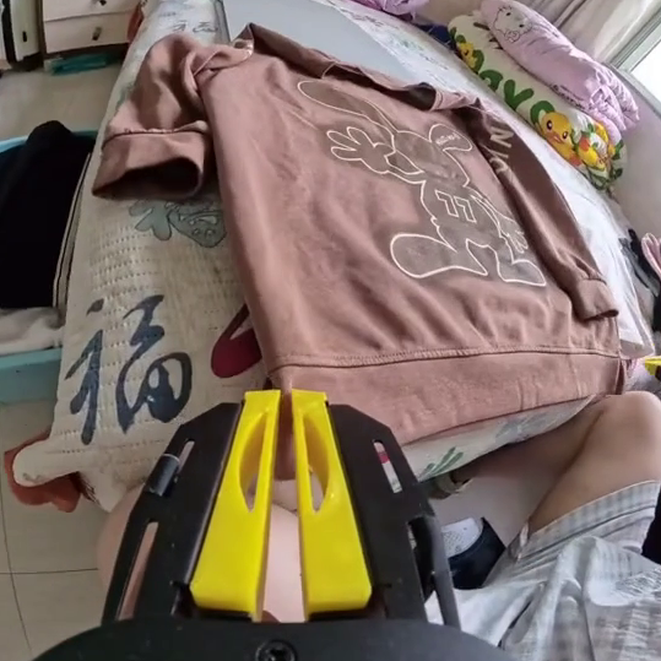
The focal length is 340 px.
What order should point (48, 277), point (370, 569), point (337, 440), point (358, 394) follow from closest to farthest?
point (370, 569), point (337, 440), point (358, 394), point (48, 277)

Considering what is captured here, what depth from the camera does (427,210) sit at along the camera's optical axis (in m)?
0.42

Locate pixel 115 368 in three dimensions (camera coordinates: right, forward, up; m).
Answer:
(-0.149, 0.209, -0.023)

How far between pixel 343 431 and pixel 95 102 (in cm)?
168.2

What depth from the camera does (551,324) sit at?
1.381 ft

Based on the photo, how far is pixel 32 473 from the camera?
0.684 ft

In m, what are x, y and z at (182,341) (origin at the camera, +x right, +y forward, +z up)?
(-0.103, 0.227, -0.006)

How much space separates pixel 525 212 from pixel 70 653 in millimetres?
710

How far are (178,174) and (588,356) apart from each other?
1.934 feet

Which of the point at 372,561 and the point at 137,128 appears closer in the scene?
the point at 372,561

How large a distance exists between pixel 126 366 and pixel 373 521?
20.7 cm

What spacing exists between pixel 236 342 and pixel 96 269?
145 millimetres

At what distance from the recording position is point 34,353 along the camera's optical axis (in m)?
0.36

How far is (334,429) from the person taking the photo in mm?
100

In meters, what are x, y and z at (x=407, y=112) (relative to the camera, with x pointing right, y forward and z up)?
(0.155, 0.594, 0.419)

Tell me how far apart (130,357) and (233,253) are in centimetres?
10.9

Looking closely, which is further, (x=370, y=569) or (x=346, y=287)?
(x=346, y=287)

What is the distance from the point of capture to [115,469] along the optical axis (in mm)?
196

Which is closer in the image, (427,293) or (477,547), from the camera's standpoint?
(427,293)

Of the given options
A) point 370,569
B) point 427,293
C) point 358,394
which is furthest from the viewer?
point 427,293

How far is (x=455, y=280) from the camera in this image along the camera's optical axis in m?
0.37

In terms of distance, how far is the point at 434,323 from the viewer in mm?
315

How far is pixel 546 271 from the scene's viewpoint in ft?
1.63
